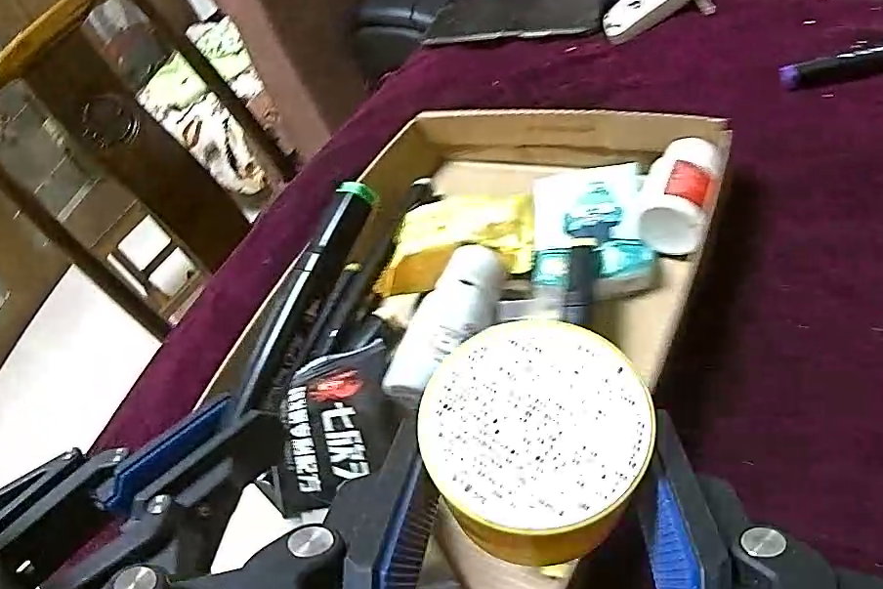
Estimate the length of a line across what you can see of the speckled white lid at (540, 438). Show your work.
Real size ≈ 3.8 cm
Edge pixels: (441, 499), (640, 378)
Size in the image = √((640 − 441)² + (499 − 378)²) = 233 px
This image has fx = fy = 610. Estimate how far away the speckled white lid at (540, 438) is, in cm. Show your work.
Distance = focal length × real size / size in the image = 610 × 3.8 / 233 = 9.9 cm
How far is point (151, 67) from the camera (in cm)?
257.7
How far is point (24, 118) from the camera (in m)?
2.06
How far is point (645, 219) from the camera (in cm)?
26.8
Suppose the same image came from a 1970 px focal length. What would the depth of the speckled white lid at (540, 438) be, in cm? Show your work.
Distance = focal length × real size / size in the image = 1970 × 3.8 / 233 = 32.1 cm
